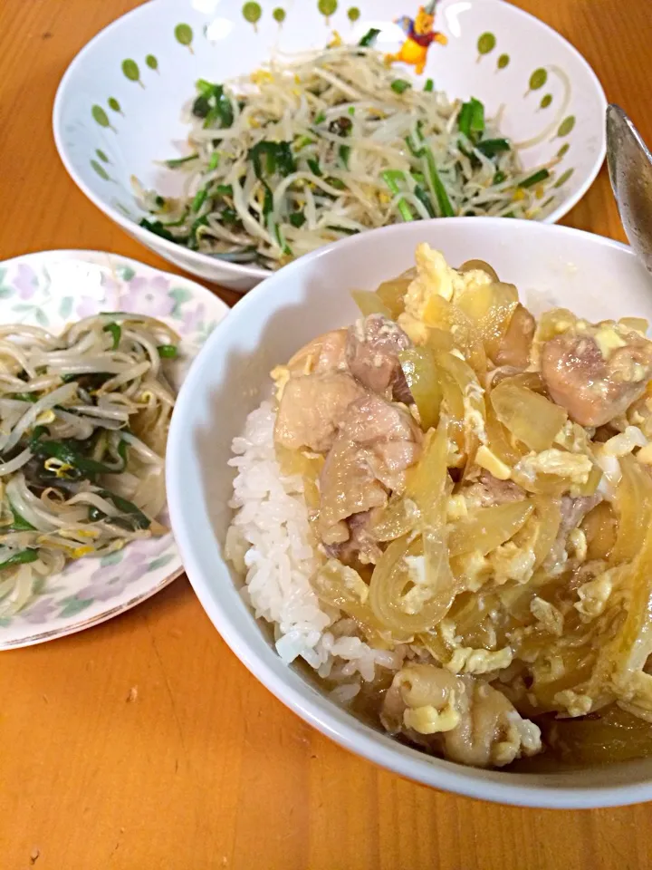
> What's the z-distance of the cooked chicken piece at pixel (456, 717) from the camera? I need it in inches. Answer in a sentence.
From the lens, the cooked chicken piece at pixel (456, 717) is about 7.8 inches away.
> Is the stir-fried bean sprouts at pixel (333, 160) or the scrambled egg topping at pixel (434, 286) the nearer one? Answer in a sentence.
Between the stir-fried bean sprouts at pixel (333, 160) and the scrambled egg topping at pixel (434, 286), the one more in the foreground is the scrambled egg topping.
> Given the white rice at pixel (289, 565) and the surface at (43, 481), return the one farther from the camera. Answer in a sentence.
Depth comparison of the white rice at pixel (289, 565) and the surface at (43, 481): the farther is the surface at (43, 481).
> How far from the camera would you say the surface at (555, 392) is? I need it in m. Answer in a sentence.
Relative to the camera, the surface at (555, 392) sits at a depth of 0.220 metres.
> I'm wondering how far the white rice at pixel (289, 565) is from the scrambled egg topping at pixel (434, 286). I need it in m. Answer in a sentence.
Going straight from the scrambled egg topping at pixel (434, 286) to the white rice at pixel (289, 565) covers 0.082 metres.
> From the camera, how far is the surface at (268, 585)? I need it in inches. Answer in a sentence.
The surface at (268, 585) appears at a camera distance of 8.9 inches.
